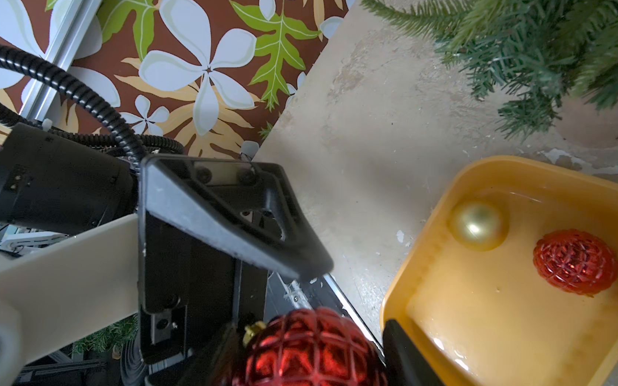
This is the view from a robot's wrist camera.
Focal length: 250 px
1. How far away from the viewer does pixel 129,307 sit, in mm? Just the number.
128
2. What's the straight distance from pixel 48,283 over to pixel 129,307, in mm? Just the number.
38
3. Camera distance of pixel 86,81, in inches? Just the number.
18.5
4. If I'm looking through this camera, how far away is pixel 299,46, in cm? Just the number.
67.1
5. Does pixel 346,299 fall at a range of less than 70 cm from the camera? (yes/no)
yes
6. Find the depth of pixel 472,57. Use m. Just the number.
0.186
